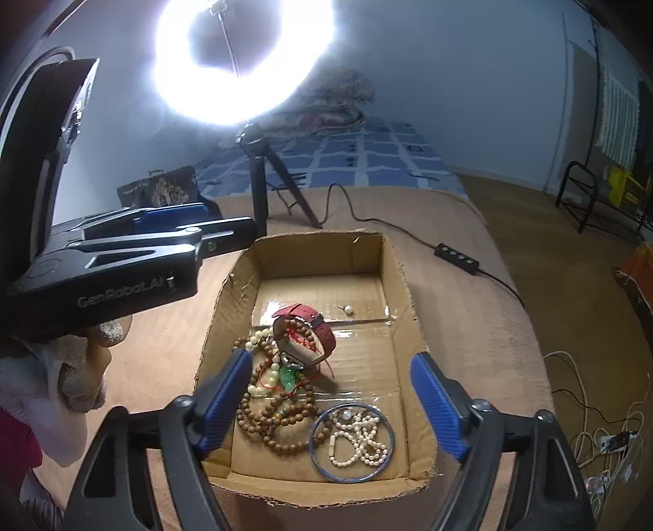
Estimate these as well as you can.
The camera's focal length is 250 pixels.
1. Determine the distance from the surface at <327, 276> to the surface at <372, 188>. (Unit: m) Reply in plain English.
The 3D distance between the surface at <327, 276> and the surface at <372, 188> comes to 0.29 m.
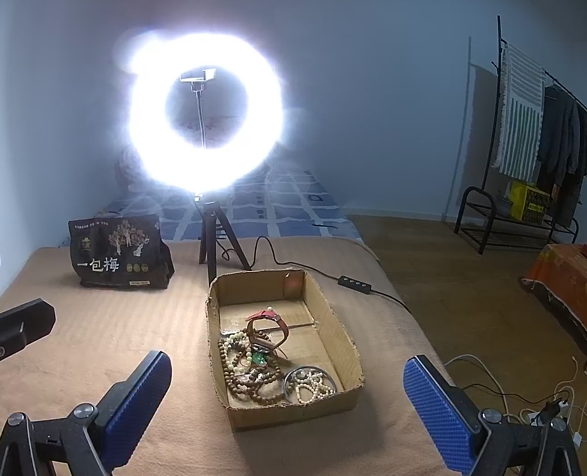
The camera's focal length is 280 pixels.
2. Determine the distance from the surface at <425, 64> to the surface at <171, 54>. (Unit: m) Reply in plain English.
The 3D distance between the surface at <425, 64> and the surface at <171, 54> comes to 1.85 m.
